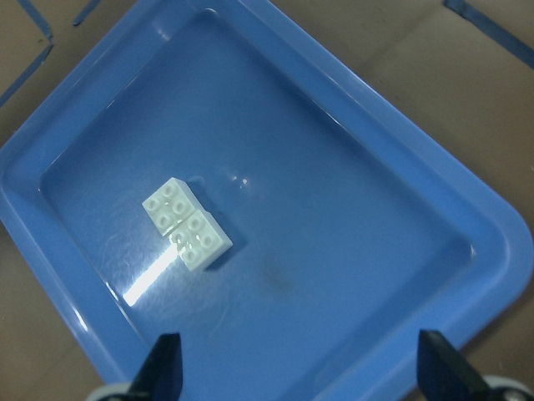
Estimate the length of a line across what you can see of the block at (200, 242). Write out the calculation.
Physical size ~ 3.4 cm
Edges: (184, 221), (213, 260)
Size in the image = sqrt((213 - 184)**2 + (260 - 221)**2) = 49 px
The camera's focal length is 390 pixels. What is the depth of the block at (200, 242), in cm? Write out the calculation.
Depth = focal length * physical size / size in the image = 390 * 3.4 / 49 = 27.1 cm
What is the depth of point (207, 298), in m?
0.283
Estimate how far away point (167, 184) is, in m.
0.284
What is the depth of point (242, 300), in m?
0.275
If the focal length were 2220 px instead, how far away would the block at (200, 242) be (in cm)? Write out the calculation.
Depth = focal length * physical size / size in the image = 2220 * 3.4 / 49 = 154.0 cm
